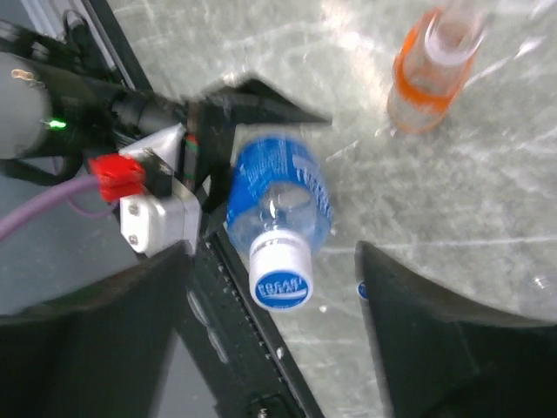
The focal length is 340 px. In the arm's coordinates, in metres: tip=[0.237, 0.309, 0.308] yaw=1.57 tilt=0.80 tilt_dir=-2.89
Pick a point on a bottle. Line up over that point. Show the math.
Bottle: pixel (279, 217)
Where the gripper would land: (280, 243)
Error right in the image ≈ -0.005 m
Error up in the image ≈ 0.010 m
Image right, in the arm's axes = (cos(yaw), sin(yaw)) = (cos(1.57), sin(1.57)) = (0.001, 1.000)
Image up, in the arm's axes = (-sin(yaw), cos(yaw)) = (-1.000, 0.001)
Move = error right × image right + error up × image up = -0.005 × (0.001, 1.000) + 0.010 × (-1.000, 0.001) = (-0.010, -0.005) m
Goal = tip + move = (0.237, 0.309) + (-0.010, -0.005) = (0.227, 0.304) m
Distance to move = √((-0.010)² + (-0.005)²) = 0.011 m
Already lined up (within 0.02 m)? 0.011 < 0.02, so yes
